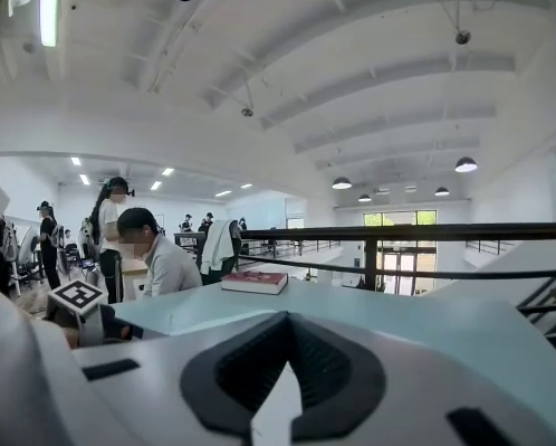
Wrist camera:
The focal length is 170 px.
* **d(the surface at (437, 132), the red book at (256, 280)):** 18.6 ft
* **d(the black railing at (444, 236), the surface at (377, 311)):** 1.6 ft
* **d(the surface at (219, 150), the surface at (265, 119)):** 4.7 ft
